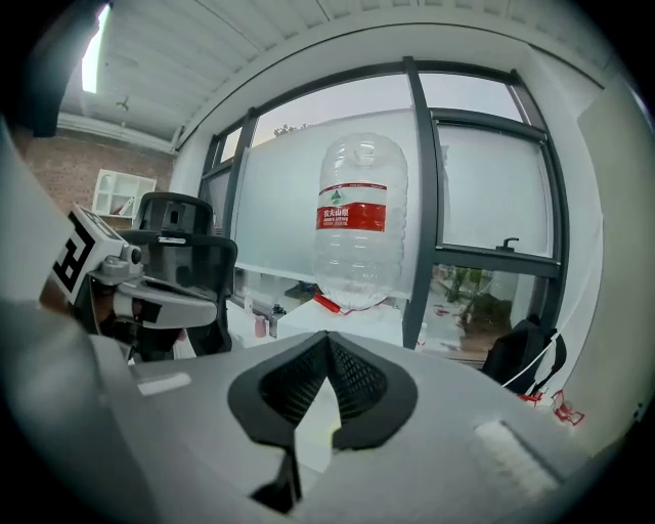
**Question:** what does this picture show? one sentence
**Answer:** It shows a wide-angle view over a gripper of an office-like room with a large clear water bottle by the windows and a black office chair to the left.

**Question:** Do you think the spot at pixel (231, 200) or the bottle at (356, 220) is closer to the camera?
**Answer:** The bottle at (356, 220)

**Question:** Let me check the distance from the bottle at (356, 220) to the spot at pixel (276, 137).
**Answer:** 1.439 m

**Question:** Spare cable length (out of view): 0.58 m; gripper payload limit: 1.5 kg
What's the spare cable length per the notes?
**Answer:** The spare cable is 0.58 m long.

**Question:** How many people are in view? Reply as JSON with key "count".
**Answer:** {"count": 0}

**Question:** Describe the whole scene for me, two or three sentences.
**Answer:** A fisheye view of an indoor room with a large clear plastic water bottle with a red and white label in front of big dark-framed windows. A black mesh-backed office chair is on the left, next to a white device with a black and white marker pattern. Black gripper fingers are in the lower middle, and a dark bag-like item and some red objects are on the right.

